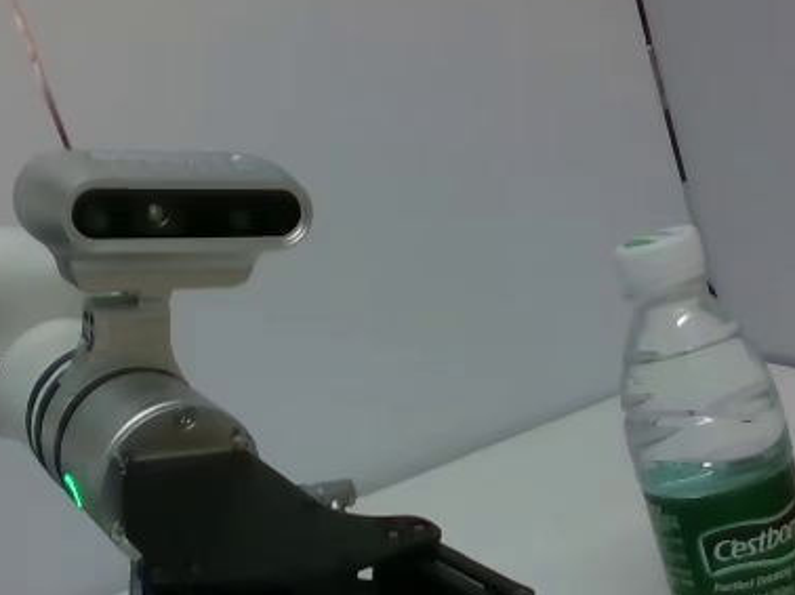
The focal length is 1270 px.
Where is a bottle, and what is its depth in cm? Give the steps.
Location: (705, 432)
Opposite edges: (637, 473), (786, 436)
Apparent span = sqrt((786 - 637)^2 + (473 - 436)^2) = 154 px
Real span: about 5.5 cm
Depth = focal length * real span / apparent span = 1270 * 5.5 / 154 = 45.4 cm
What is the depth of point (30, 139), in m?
0.799
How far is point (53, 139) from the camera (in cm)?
80.0
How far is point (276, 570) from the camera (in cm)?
35.5
